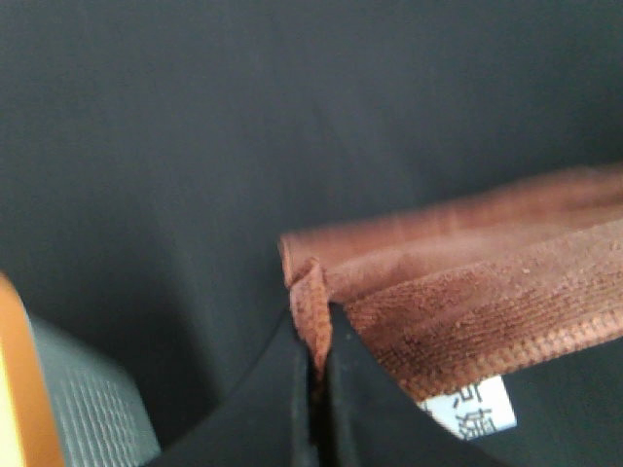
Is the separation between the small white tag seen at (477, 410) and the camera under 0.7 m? Yes.
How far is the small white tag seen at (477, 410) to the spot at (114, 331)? Around 0.269 m.
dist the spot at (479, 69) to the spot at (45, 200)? Around 0.425 m.
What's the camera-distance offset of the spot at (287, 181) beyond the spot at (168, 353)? Around 0.068 m.
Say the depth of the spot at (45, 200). Around 0.434 m.
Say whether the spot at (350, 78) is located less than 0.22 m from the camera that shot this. No.
